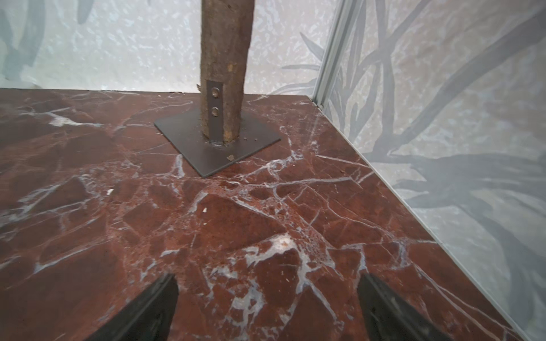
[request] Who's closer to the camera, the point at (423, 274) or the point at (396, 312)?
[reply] The point at (396, 312).
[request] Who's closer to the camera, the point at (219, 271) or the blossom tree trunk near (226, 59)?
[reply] The point at (219, 271).
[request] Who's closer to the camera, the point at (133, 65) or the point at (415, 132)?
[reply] The point at (415, 132).
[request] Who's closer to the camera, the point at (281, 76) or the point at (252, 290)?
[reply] The point at (252, 290).
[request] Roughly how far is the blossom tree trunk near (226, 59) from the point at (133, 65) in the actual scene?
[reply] 27.0cm.
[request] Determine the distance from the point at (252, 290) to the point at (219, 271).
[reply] 3.2cm.
